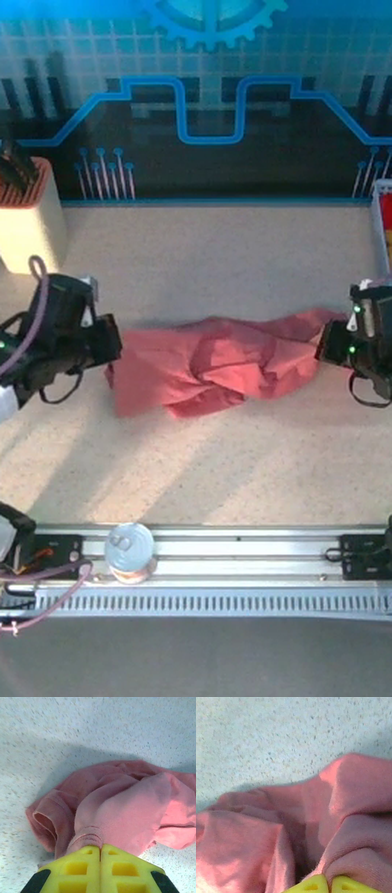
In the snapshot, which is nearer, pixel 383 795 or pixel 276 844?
pixel 383 795

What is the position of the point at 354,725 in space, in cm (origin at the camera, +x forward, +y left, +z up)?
(27.2, -7.4, 8.5)

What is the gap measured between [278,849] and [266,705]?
0.242m

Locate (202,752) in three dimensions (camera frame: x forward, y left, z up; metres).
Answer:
(0.413, 0.154, 0.073)

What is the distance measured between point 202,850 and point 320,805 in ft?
0.427

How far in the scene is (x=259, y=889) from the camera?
228mm

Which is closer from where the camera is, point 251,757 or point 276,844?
point 276,844

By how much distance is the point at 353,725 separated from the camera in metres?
0.273

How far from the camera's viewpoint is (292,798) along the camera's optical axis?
0.286 m

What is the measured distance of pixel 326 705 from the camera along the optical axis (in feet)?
0.994

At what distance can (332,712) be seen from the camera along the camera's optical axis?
0.967ft

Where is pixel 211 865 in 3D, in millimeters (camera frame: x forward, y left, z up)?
(234, 81, -70)

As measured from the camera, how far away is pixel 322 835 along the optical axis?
233mm

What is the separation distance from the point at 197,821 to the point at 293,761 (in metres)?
0.135

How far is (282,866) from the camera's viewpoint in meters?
0.205

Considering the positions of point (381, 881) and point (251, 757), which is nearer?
point (381, 881)

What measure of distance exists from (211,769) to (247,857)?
0.204 meters

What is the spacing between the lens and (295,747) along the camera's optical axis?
12.21 inches

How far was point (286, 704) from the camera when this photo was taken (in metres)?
0.342

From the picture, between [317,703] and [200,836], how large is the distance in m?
0.223

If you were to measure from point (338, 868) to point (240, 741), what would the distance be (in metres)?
0.323

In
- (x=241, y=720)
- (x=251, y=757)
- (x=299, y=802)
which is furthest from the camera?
(x=241, y=720)

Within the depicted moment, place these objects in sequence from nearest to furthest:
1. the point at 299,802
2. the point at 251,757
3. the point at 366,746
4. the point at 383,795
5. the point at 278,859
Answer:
the point at 383,795
the point at 278,859
the point at 366,746
the point at 299,802
the point at 251,757
